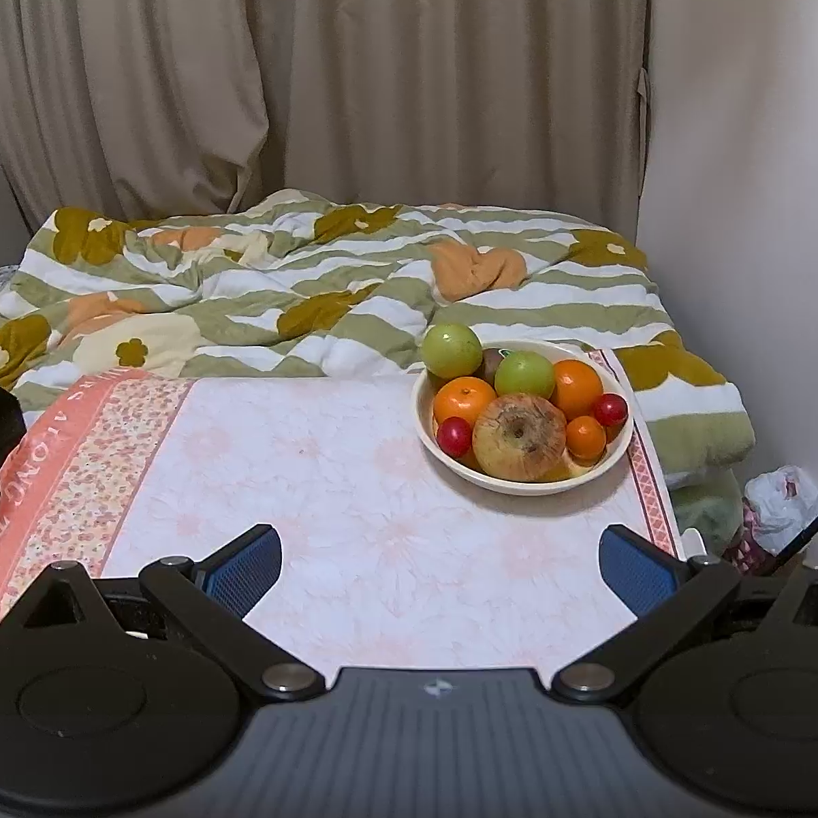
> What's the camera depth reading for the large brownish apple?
38.0 centimetres.
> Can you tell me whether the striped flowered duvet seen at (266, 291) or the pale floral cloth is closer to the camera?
The pale floral cloth.
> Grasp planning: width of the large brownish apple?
7.1 centimetres.
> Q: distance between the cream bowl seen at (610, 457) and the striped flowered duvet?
83.0 centimetres.
